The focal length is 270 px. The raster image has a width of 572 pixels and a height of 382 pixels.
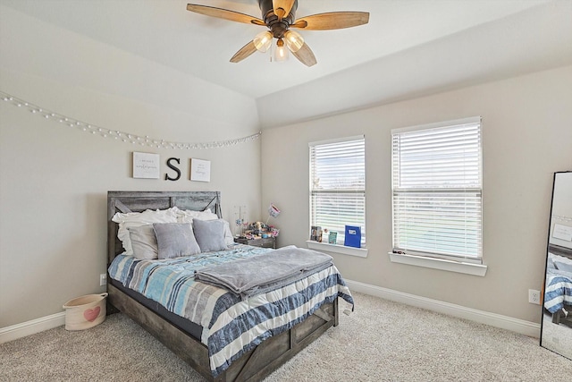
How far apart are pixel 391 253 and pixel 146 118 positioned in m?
3.42

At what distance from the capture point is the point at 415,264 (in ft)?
10.2

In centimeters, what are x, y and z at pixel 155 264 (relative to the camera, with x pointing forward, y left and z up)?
(238, 116, -65)

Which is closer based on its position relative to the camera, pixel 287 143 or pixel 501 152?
pixel 501 152

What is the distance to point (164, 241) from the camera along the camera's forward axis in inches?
105

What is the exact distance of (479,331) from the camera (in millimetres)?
2539

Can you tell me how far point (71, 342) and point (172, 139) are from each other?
7.73 feet

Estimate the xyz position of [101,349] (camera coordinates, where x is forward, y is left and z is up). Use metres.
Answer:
(2.25, 1.54, -1.32)

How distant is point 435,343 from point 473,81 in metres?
2.52

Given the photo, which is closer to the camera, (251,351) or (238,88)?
(251,351)

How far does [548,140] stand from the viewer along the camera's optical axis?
95.1 inches

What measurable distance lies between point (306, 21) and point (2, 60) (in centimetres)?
264

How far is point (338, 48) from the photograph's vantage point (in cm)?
265

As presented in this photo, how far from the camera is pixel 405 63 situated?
2.79 meters

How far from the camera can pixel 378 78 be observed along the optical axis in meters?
3.04

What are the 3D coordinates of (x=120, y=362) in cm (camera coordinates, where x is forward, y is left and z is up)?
(208, 128, -133)

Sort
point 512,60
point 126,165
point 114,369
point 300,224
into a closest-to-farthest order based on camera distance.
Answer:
point 114,369
point 512,60
point 126,165
point 300,224

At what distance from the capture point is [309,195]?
407cm

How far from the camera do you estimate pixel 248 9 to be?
210 cm

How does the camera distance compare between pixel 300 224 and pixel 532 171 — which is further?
pixel 300 224

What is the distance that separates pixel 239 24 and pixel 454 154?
8.20 feet

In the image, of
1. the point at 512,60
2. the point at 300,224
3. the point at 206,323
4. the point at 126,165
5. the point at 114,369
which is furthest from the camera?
the point at 300,224

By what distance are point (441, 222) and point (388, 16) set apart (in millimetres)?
2137
